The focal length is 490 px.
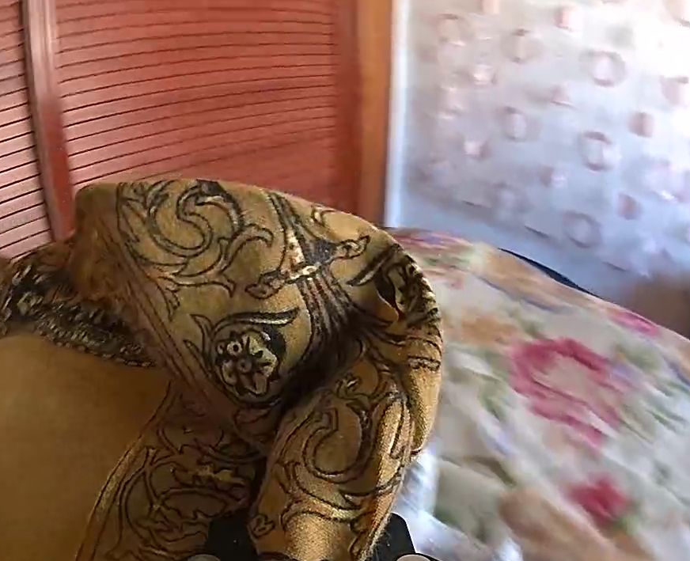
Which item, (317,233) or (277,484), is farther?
(317,233)

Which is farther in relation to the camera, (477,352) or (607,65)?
(607,65)

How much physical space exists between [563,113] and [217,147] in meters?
1.308

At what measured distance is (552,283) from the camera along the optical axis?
1098 mm

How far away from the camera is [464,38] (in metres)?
1.739

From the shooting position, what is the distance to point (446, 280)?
106.4 cm

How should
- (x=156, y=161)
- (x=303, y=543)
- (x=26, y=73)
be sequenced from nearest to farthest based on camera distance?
(x=303, y=543), (x=26, y=73), (x=156, y=161)

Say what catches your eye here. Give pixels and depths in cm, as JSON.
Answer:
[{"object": "floral quilt", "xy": [665, 483], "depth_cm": 57.1}, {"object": "red-brown slatted wardrobe", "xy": [71, 46], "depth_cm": 59.8}]

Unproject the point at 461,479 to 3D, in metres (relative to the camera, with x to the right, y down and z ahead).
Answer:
(0.151, 0.246, 0.569)

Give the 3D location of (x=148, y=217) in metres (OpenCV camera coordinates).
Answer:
(-0.046, -0.016, 0.109)

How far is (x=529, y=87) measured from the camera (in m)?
1.644

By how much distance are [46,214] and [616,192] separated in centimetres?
170.6

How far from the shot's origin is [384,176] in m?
2.164

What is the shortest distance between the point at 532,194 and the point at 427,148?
1.634ft

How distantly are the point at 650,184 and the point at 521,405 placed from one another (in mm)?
1217

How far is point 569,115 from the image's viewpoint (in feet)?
5.205

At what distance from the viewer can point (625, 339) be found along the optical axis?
3.029ft

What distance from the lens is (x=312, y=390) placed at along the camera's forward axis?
0.323 feet
